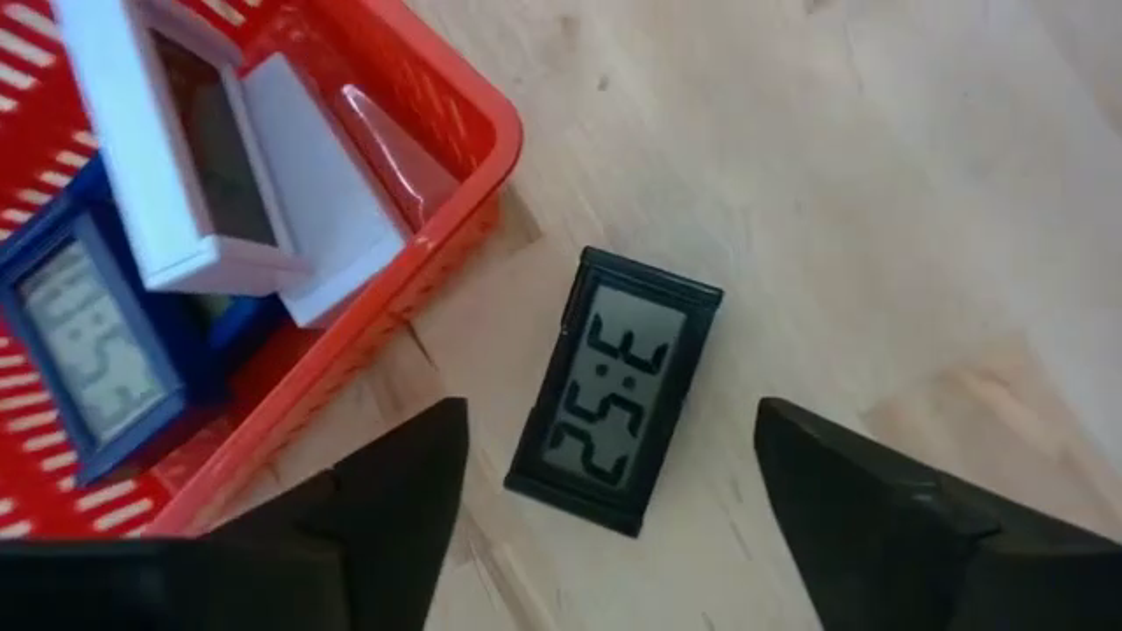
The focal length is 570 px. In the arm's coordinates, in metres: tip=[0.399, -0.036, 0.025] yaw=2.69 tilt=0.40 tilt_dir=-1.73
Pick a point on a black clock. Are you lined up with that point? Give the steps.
Black clock: at (637, 318)
Where the gripper would land: (622, 404)
Offset right in the picture ≈ 0.004 m
Offset up in the picture ≈ 0.020 m
Picture right, in the arm's axes = (cos(yaw), sin(yaw)) = (cos(2.69), sin(2.69)) = (-0.900, 0.436)
Picture up, in the arm's axes = (-sin(yaw), cos(yaw)) = (-0.436, -0.900)
Move = offset right × picture right + offset up × picture up = 0.004 × (-0.900, 0.436) + 0.020 × (-0.436, -0.900) = (-0.012, -0.016) m
New position = tip + move = (0.399, -0.036) + (-0.012, -0.016) = (0.387, -0.052) m
Distance to move = √((-0.012)² + (-0.016)²) = 0.02000 m
Lined up (within 0.02 m)? 0.02000 ≥ 0.02, so no
